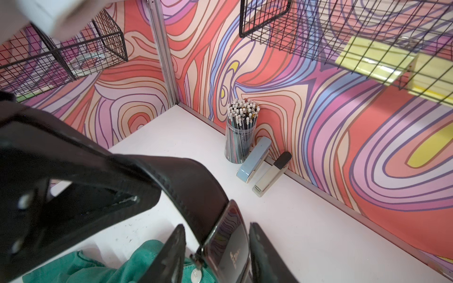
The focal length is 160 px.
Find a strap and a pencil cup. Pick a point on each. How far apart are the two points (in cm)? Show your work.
Strap: at (180, 176), depth: about 10.0 cm
Pencil cup: at (239, 138), depth: about 45.0 cm
Offset across the image: about 8.8 cm
Depth offset = 45.0 - 10.0 = 35.0 cm
Distance = sqrt(offset across the image^2 + depth offset^2) = sqrt(8.8^2 + 35.0^2) = 36.1 cm
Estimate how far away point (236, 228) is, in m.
0.119
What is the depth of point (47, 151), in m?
0.067
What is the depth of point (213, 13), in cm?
42.1
